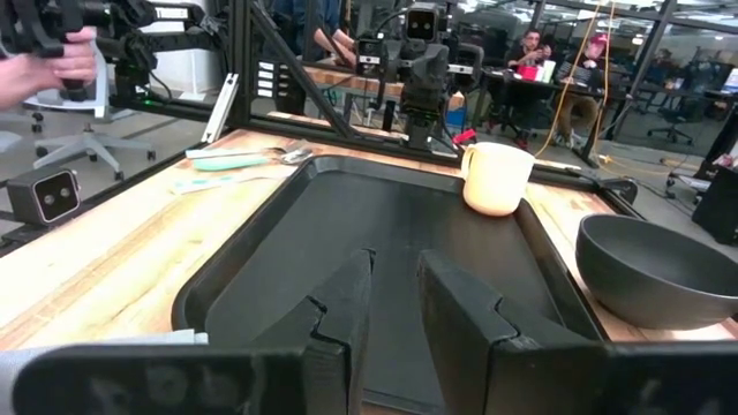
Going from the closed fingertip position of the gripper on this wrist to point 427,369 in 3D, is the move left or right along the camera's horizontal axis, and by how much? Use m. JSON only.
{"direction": "right", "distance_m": 0.037}

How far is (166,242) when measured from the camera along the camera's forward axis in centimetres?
39.5

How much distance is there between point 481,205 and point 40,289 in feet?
1.675

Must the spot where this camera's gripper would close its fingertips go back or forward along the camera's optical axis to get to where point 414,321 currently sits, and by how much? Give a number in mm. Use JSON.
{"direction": "forward", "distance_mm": 234}

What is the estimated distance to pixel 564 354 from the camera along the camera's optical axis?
0.041 m

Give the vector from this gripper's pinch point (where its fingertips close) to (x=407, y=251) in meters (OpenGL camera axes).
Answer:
(0.036, -0.035, -0.331)

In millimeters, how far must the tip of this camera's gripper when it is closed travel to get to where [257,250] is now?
319

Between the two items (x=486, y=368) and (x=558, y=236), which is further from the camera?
(x=558, y=236)

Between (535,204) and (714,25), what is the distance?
4455mm

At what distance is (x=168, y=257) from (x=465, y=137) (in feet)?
1.807

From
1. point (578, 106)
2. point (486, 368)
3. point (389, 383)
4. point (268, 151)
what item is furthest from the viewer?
point (578, 106)

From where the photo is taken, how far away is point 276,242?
41.8cm

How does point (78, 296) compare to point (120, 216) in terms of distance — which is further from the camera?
point (120, 216)

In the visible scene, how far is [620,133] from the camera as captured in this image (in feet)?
13.048

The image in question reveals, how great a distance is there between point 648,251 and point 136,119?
353.8cm

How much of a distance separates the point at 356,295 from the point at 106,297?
0.337m

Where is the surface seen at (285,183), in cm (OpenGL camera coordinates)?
(-11.0, 3.0, -50.0)

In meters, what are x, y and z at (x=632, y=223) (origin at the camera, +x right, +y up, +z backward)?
(0.310, -0.020, -0.435)

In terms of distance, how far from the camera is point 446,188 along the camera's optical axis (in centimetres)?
61.7

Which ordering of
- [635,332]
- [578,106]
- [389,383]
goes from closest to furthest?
[389,383], [635,332], [578,106]

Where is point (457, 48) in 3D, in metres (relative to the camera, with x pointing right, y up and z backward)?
(0.127, 0.224, -0.533)

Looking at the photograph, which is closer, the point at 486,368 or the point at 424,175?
the point at 486,368

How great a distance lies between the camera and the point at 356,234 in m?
0.458

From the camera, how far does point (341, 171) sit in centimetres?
62.7

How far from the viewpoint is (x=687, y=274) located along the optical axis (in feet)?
1.315

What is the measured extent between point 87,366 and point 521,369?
0.050 metres

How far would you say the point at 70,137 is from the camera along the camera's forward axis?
2212 millimetres
